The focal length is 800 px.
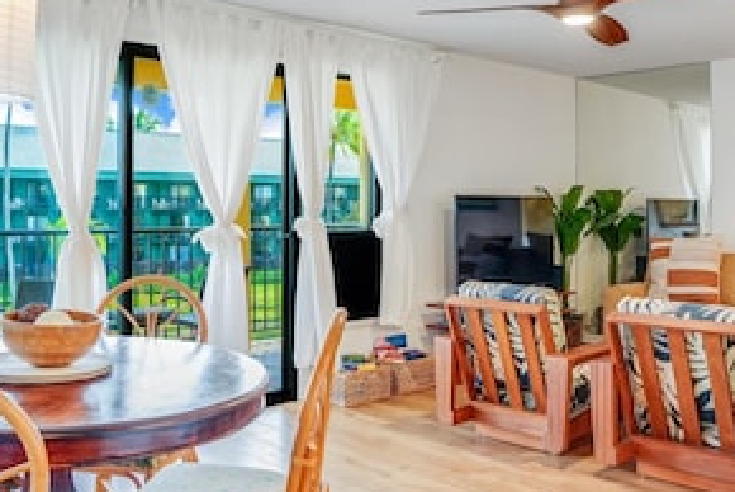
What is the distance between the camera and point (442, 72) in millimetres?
5892

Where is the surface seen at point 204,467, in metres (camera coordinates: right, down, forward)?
(-0.46, 0.62, 2.24)

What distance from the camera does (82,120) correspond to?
3857 mm

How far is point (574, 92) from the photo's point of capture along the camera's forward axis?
7.12 m

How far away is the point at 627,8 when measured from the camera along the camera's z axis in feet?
15.3

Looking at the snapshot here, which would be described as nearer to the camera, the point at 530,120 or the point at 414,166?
the point at 414,166

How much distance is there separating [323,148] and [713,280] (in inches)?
117

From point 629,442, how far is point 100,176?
3017 millimetres

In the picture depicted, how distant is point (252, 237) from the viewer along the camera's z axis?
17.0ft

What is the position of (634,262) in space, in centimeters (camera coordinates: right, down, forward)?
(225, 14, 694)

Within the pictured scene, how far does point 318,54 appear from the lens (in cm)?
497

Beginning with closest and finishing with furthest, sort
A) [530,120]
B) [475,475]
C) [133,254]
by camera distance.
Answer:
[475,475], [133,254], [530,120]

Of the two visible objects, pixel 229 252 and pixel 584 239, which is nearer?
pixel 229 252

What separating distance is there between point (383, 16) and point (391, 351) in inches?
83.0

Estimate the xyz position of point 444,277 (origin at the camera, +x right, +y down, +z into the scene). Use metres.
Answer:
(0.56, 0.23, 5.99)

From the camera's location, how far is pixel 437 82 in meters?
5.72

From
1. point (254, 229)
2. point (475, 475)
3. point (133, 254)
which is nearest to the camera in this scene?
point (475, 475)

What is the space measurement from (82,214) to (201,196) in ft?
2.67

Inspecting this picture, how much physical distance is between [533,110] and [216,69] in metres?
3.18

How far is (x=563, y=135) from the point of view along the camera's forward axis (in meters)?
7.03

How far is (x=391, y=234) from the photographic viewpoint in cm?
545

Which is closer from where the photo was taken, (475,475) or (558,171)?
(475,475)

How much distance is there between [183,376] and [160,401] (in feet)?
0.91
